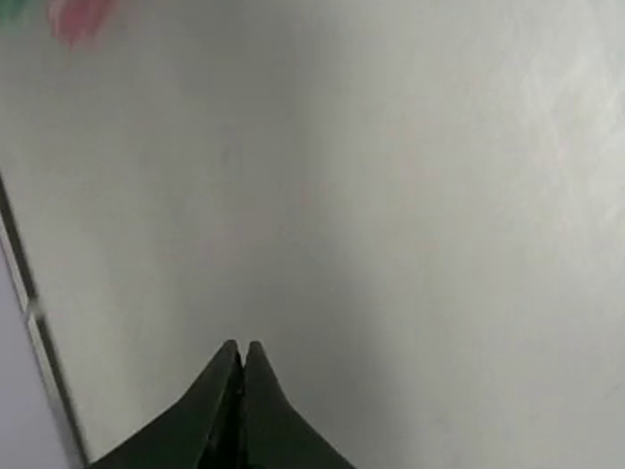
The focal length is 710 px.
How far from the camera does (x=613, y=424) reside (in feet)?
0.846

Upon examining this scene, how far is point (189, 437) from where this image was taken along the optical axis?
91 mm

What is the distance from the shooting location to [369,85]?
267 mm

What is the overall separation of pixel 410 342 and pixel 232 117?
111 millimetres

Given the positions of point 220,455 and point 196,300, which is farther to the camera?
point 196,300

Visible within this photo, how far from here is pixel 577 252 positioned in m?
0.257

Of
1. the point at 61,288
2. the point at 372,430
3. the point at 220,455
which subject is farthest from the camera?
the point at 61,288

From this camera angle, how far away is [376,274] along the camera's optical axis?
10.68 inches

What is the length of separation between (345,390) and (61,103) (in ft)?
0.549

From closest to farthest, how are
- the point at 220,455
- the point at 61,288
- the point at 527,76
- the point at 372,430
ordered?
the point at 220,455 → the point at 527,76 → the point at 372,430 → the point at 61,288

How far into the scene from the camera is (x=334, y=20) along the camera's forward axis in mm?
268

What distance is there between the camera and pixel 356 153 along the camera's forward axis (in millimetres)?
270

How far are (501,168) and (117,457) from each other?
204 mm

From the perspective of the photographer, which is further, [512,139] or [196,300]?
[196,300]

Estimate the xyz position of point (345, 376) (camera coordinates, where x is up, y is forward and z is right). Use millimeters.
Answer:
(-56, 277, 13)

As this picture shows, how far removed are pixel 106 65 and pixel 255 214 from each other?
0.287 feet

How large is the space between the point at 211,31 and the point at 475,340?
0.156m

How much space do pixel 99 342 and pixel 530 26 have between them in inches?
8.30

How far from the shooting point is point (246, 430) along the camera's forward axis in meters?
0.094

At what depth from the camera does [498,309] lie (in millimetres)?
263

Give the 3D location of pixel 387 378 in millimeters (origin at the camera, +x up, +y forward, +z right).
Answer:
(-56, 273, 29)

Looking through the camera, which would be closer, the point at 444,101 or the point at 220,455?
the point at 220,455

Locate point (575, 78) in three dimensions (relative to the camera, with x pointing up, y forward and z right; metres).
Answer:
(0.054, 0.253, 0.091)
